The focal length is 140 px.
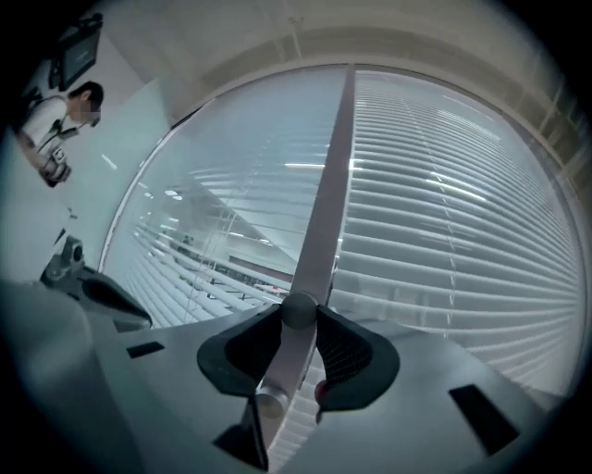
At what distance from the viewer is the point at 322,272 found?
11.8 cm

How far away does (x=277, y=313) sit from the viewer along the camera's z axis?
9.8 centimetres

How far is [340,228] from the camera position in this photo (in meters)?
0.13

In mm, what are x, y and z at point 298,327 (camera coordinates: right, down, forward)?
(1, 74, 100)

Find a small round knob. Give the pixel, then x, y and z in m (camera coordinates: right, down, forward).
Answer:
[298,310], at (0.001, 0.060, 0.102)

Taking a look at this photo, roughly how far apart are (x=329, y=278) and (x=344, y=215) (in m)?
0.06

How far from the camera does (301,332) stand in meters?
0.10

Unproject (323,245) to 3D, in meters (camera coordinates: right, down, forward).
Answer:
(0.024, 0.010, 0.124)

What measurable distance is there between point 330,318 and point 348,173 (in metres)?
0.13

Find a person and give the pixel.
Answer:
(56,130)

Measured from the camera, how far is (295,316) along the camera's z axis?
4.00 inches

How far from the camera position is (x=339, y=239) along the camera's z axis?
125 mm

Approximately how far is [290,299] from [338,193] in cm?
10.6

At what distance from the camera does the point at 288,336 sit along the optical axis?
0.10 m

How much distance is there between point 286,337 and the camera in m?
0.10
